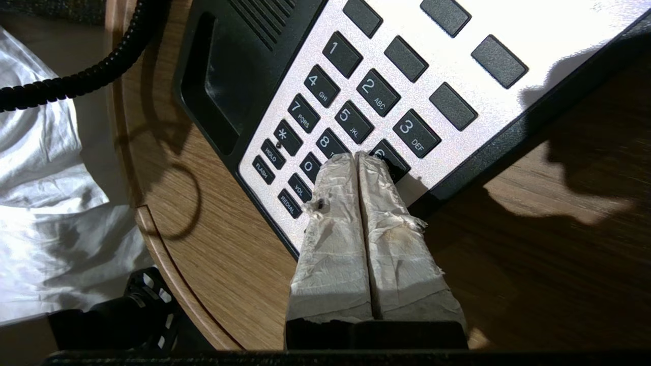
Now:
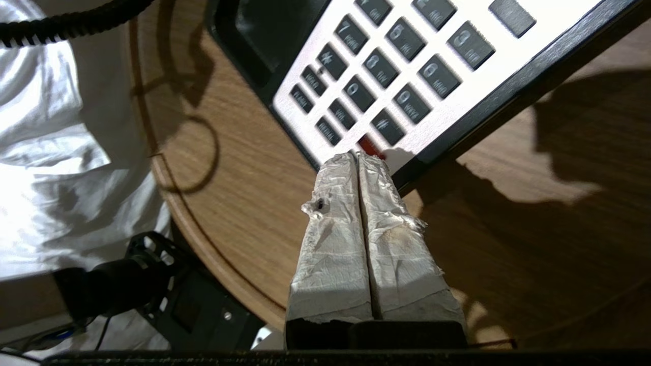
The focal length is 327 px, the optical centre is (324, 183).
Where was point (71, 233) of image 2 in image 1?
[72, 270]
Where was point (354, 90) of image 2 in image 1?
[310, 167]
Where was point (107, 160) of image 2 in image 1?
[105, 199]
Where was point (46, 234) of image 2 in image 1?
[47, 272]
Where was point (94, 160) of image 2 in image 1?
[93, 199]
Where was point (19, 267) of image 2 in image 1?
[19, 305]
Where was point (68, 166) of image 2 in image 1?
[68, 206]
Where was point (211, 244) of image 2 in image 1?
[194, 297]
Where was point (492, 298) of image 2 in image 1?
out of view
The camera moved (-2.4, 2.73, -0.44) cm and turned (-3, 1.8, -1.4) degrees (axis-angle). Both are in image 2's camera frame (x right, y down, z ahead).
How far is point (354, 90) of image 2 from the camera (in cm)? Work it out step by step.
Match in image 1: (310, 167)
Lens distortion: small
Corrected for the turn = (310, 167) rotated by (3, -1.8, 1.4) degrees = (300, 149)
Shift in y = 149 - 90 = 59 px
Pixels from centre = 149 - 183 = -34 px
Depth = (focal length * move down - pixels from centre * move ahead) / shift = (327 * 2.73 - (-34) * (-0.44)) / 59 = (892.71 - 14.96) / 59 = 877.75 / 59 = 14.9 cm
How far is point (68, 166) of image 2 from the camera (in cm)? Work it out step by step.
Match in image 1: (68, 206)
Lens distortion: small
Corrected for the turn = (68, 206) rotated by (3, -1.8, 1.4) degrees = (51, 183)
Shift in x = 51 - 68 = -17 px
Pixels from centre = 51 - 324 = -273 px
Depth = (focal length * move right - pixels from centre * move ahead) / shift = (327 * (-2.4) - (-273) * (-0.44)) / (-17) = (-784.8 - 120.12) / (-17) = -904.92 / (-17) = 53.2 cm
